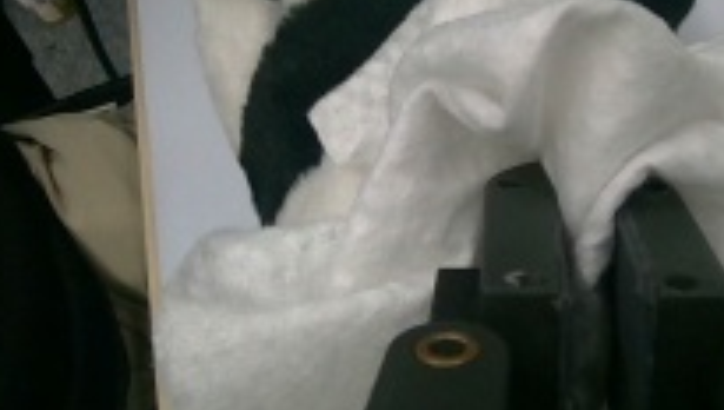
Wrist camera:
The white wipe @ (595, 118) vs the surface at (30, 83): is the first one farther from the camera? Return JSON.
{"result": false}
